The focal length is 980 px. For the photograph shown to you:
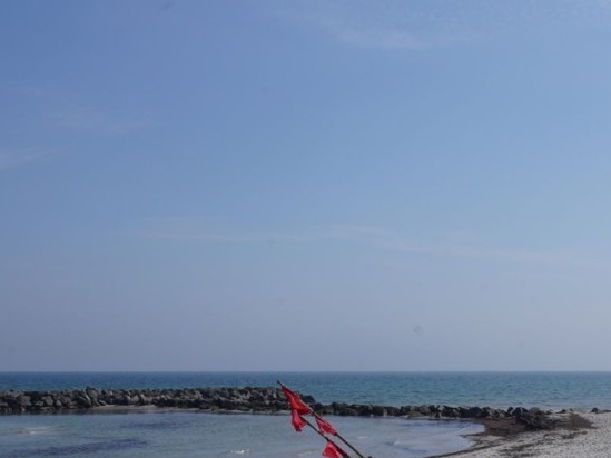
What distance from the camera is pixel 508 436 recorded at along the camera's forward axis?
37.0 metres

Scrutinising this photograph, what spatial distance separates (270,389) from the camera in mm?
79980

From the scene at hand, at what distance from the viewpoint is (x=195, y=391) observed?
6755 centimetres

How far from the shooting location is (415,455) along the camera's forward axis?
30901mm

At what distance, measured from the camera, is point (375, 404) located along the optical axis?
67.0 meters

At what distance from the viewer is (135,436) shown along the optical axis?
39.1m

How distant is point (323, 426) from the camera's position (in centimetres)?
1024

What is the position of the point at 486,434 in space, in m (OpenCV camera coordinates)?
(7.33, 8.30, 38.55)

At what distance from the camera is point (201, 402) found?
5978 centimetres

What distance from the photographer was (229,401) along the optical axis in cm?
6115

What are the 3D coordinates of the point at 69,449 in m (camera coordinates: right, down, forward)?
(-7.76, 7.39, 32.97)
